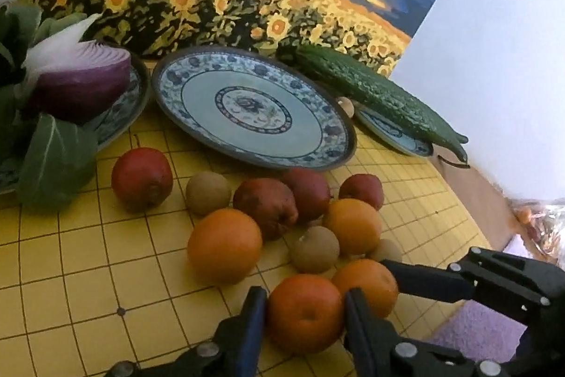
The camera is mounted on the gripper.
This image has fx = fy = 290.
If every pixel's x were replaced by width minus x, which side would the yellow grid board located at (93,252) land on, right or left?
right
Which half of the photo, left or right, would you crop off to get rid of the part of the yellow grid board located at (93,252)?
left
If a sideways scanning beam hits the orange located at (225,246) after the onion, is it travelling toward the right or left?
right
